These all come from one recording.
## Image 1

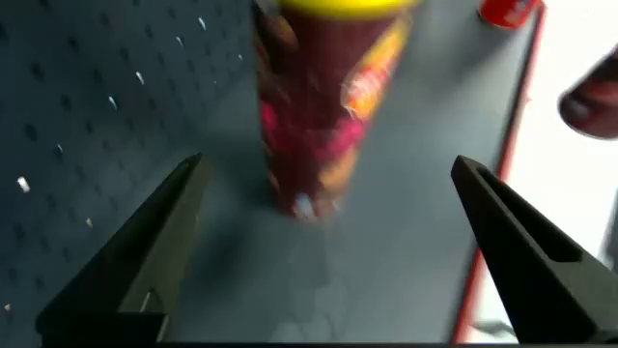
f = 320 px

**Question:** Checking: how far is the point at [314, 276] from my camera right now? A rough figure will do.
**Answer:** 261 millimetres.

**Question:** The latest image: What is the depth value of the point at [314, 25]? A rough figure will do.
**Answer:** 112 millimetres.

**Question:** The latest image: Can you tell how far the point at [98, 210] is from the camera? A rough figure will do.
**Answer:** 253 millimetres.

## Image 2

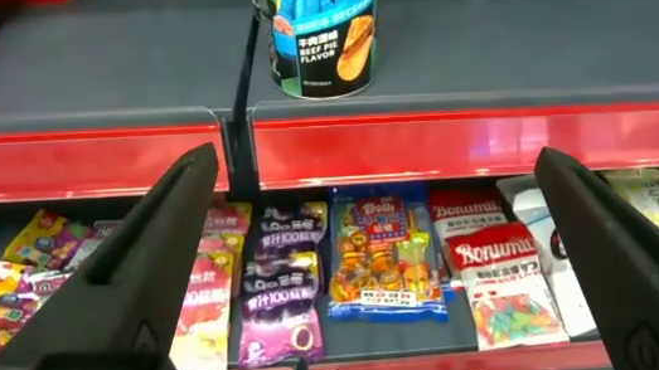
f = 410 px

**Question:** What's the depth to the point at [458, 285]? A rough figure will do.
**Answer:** 587 millimetres.

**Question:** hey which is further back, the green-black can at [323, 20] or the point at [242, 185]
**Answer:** The point at [242, 185].

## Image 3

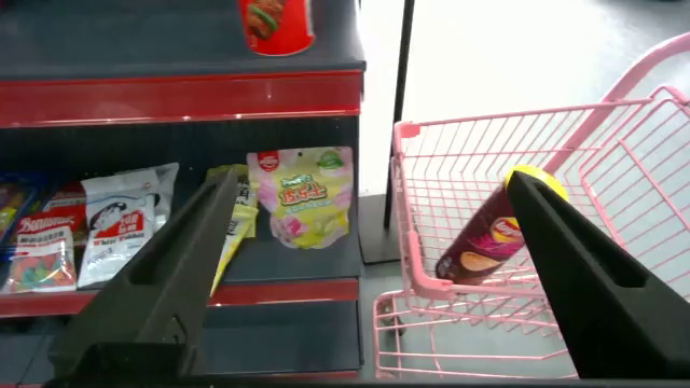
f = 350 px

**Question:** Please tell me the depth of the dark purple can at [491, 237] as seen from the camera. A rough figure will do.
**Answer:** 421 millimetres.

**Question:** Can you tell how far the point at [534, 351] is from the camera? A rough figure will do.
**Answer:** 1036 millimetres.

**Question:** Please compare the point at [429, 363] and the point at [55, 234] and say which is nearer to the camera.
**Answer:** The point at [55, 234].

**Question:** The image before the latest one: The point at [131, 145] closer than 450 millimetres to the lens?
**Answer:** Yes.

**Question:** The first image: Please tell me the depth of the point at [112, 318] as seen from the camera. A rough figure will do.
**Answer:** 64 millimetres.

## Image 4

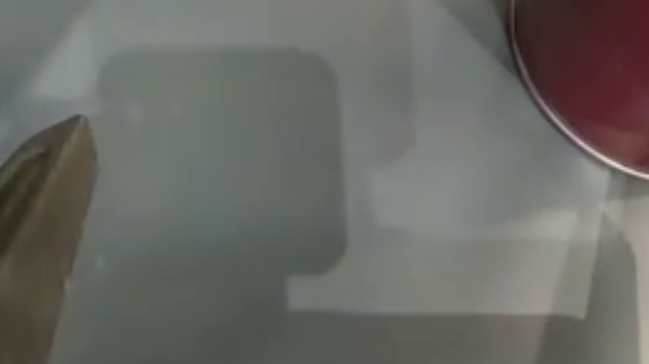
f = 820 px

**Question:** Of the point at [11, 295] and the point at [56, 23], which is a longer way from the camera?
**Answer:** The point at [56, 23].

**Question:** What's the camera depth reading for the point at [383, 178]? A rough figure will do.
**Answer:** 161 millimetres.

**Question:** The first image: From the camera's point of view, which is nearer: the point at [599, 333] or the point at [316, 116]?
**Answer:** The point at [599, 333].

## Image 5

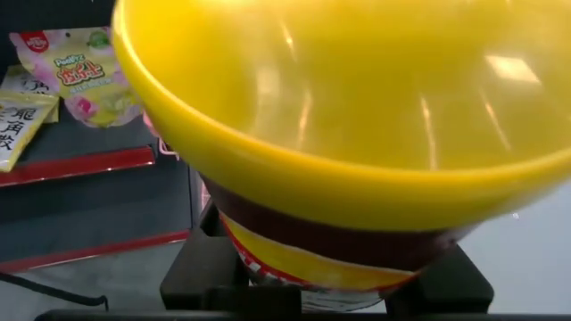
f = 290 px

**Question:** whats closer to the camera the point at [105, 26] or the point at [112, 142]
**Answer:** The point at [105, 26].

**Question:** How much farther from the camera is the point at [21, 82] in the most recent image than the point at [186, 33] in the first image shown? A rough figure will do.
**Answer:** 414 millimetres.

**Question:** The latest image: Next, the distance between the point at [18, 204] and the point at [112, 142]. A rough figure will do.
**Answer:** 596 millimetres.

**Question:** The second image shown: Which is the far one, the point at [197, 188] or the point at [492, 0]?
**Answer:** The point at [492, 0].

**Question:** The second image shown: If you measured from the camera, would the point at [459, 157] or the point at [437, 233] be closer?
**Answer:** The point at [459, 157].

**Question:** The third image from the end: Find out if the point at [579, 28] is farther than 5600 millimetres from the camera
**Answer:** No.

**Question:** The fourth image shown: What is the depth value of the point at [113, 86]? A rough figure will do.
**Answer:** 172 millimetres.

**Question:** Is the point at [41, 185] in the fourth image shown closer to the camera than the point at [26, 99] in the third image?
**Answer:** Yes.

